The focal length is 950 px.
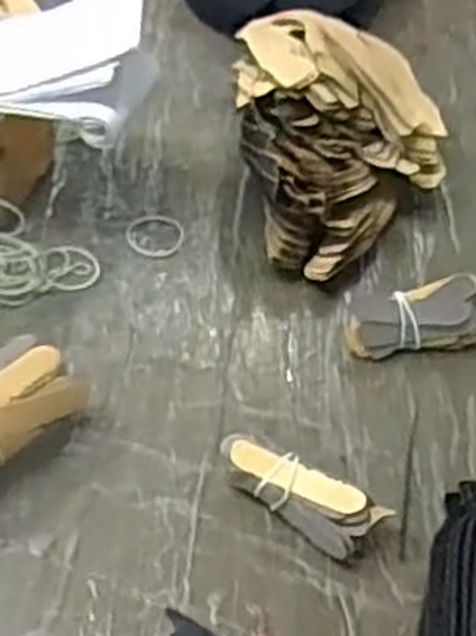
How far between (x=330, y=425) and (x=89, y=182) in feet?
0.87

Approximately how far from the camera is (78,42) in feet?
2.03

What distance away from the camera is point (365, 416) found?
593 mm

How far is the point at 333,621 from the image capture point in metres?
0.49

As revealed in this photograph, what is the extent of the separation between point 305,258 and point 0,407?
9.79 inches

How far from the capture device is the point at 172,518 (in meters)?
0.52

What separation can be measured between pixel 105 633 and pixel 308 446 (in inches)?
6.79

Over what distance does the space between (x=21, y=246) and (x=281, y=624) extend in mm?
311

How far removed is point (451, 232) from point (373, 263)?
6.9cm

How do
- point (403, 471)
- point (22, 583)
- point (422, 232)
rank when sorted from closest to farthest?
point (22, 583), point (403, 471), point (422, 232)

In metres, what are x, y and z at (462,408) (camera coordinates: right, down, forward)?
(0.141, 0.058, 0.606)

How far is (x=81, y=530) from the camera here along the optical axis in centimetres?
51.0

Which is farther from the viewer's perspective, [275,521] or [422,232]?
[422,232]

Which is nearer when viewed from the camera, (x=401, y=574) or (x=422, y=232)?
(x=401, y=574)

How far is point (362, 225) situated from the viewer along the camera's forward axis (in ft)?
2.22

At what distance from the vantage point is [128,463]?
1.787 feet

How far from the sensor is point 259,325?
0.64 m

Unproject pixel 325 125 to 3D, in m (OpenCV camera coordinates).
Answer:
(0.062, -0.135, 0.720)

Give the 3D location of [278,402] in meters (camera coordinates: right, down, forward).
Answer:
(0.025, 0.053, 0.594)

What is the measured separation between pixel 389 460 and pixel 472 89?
0.40 meters

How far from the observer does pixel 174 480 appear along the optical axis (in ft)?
1.77

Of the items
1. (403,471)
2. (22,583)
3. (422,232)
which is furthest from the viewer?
(422,232)
